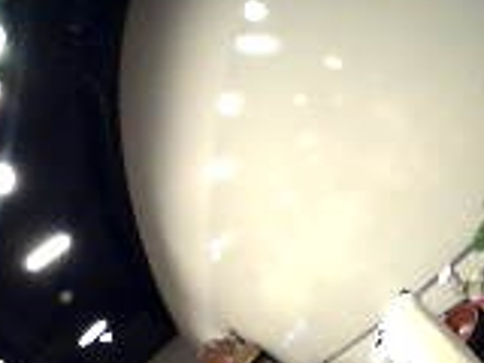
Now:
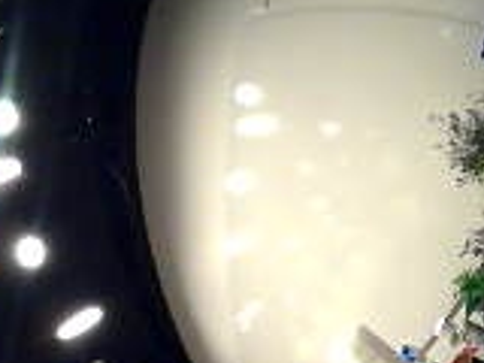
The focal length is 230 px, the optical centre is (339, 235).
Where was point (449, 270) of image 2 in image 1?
[460, 221]
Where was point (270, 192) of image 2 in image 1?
[275, 106]
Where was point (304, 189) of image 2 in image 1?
[317, 107]
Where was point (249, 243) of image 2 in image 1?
[240, 164]
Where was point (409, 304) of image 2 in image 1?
[410, 248]
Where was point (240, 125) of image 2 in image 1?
[251, 30]
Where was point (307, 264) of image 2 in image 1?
[304, 193]
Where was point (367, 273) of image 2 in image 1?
[372, 210]
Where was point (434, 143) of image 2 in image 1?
[477, 87]
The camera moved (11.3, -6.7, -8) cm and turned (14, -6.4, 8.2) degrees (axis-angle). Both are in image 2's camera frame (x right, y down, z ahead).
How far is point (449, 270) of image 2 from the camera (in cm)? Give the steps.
Same point in image 1: (460, 221)
Lens distortion: too large to triangulate
Estimated depth: about 78.4 cm
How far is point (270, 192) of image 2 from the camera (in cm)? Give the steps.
Same point in image 1: (275, 106)
Lens distortion: too large to triangulate
Estimated depth: about 109.8 cm
